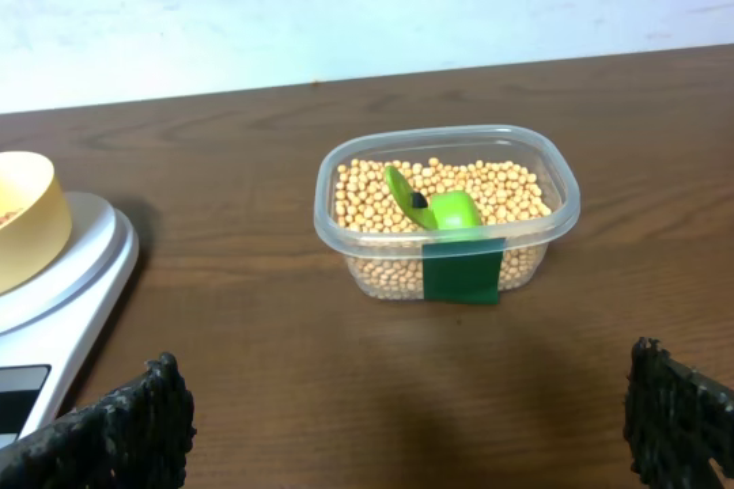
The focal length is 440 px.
How much approach distance remains between the fingertips and the yellow bowl located at x=11, y=177, in inches?
Answer: 9.2
how far is the scale located at x=36, y=326 in front of gripper along the direction its pointing
I need it in inches.
Answer: 6.1
How should I move, left or right, to get my gripper in line with the scale located at x=36, y=326?
Answer: left
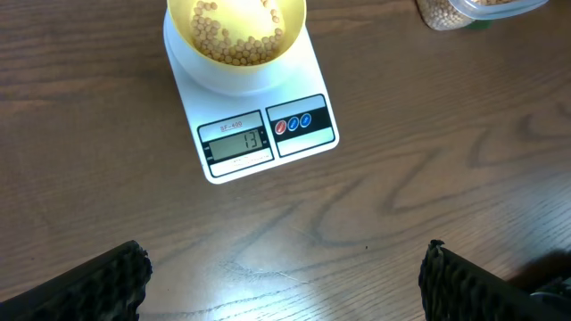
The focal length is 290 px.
How much approach distance remains between the fingertips and the white scale located at x=266, y=128, in inches?
Answer: 8.7
how far is the yellow bowl located at x=243, y=23 in front of gripper along the direction its pointing
I need it in inches.
Answer: 9.9
How should I move, left or right, to get my gripper in line with the yellow bowl located at x=243, y=23?
Answer: left
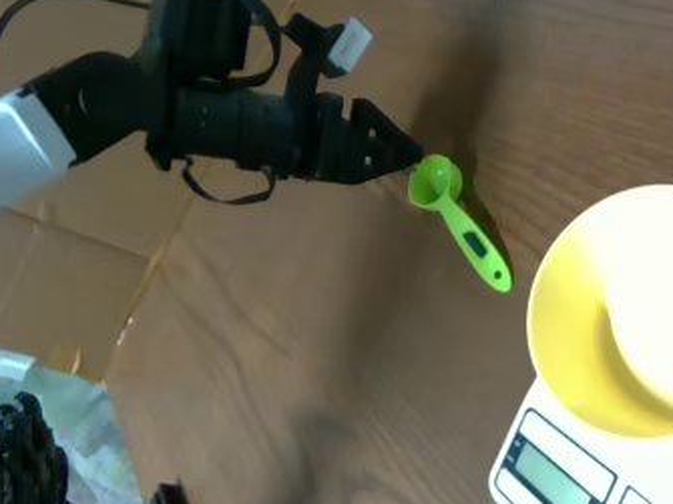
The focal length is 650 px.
How much approach distance remains between the fingertips and the white scale located at x=599, y=490, in inches?
Answer: 7.0
how far is the yellow bowl located at x=653, y=288 in front of gripper along the direction its pointing
I need it in inches.
Answer: 8.5
How should I move, left or right, to get my gripper in line with the white scale located at x=599, y=490?
Answer: right
